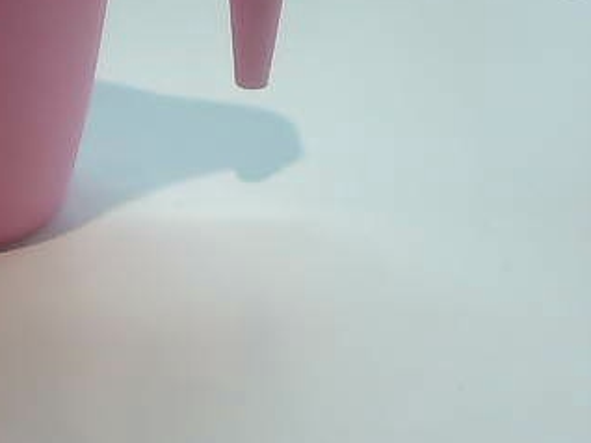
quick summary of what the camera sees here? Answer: A smooth object and a tapered tip hanging down from the top edge, partly in frame over a pale surface with a soft shadow.
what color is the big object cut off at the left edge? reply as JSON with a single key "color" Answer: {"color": "pink"}
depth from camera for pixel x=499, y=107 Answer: 16.4 inches
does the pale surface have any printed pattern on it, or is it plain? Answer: It looks plain, with no printed pattern.
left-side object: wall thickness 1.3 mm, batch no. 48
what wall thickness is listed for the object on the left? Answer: 1.3 mm
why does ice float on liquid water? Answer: Ice is less dense than liquid water because its molecules are spaced farther apart when frozen.
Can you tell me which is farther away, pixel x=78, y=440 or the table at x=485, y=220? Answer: the table at x=485, y=220
